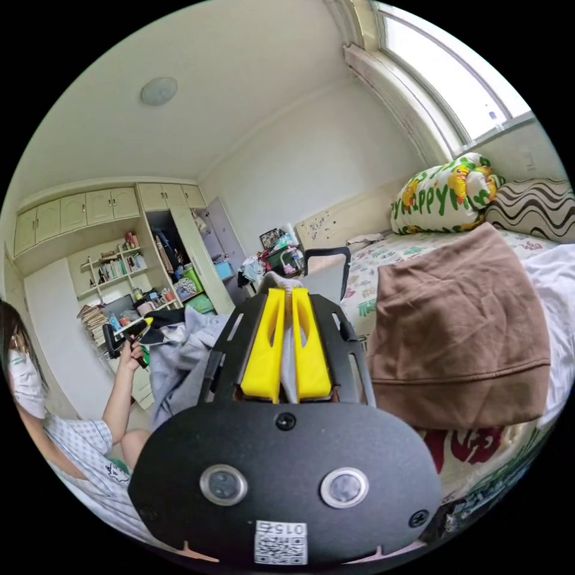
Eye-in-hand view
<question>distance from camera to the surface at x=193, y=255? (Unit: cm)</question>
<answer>Around 240.7 cm.</answer>
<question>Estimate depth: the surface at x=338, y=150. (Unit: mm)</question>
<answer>Around 1812 mm.</answer>
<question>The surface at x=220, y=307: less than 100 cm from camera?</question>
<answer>No.</answer>
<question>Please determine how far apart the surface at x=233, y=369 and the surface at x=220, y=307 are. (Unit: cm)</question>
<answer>Around 274.9 cm.</answer>
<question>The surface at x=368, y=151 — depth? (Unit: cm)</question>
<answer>Around 166.8 cm.</answer>
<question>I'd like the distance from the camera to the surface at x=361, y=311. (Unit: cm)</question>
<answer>Around 53.6 cm.</answer>
